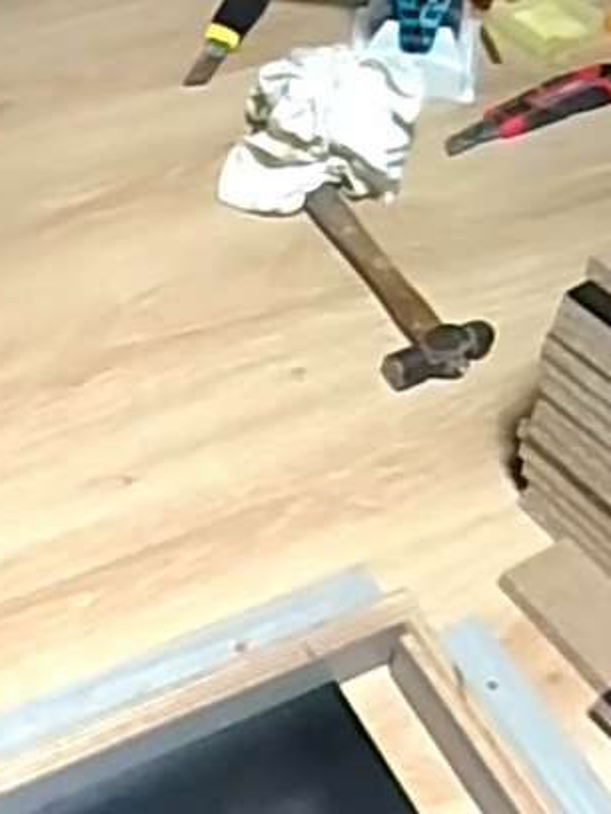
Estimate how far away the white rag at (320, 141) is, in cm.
89.8
